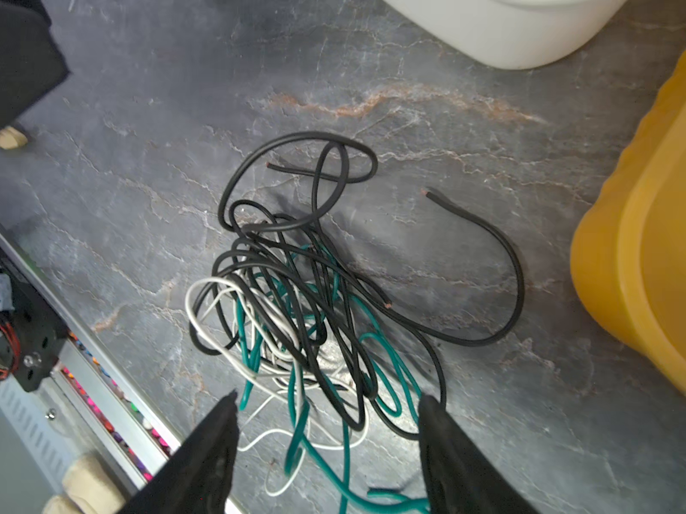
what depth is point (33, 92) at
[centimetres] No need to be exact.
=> The depth of point (33, 92) is 8 cm.
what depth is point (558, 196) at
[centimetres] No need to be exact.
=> The depth of point (558, 196) is 16 cm.
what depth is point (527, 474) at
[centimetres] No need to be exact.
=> The depth of point (527, 474) is 16 cm.
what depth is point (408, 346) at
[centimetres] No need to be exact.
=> The depth of point (408, 346) is 18 cm.
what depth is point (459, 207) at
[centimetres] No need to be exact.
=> The depth of point (459, 207) is 17 cm.
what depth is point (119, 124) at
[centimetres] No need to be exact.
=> The depth of point (119, 124) is 25 cm.
